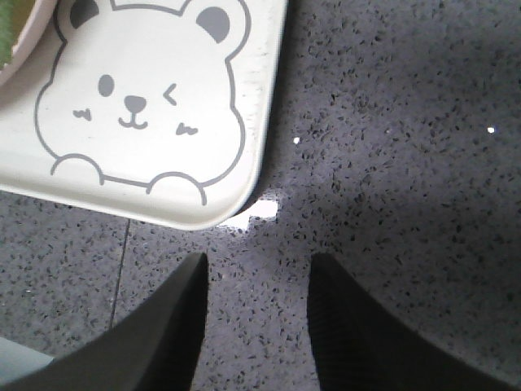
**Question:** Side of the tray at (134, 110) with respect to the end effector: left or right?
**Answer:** left

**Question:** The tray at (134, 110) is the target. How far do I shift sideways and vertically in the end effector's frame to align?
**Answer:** 2.4 inches to the left and 1.3 inches up

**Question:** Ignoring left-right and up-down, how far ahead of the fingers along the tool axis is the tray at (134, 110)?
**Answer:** about 3.7 inches

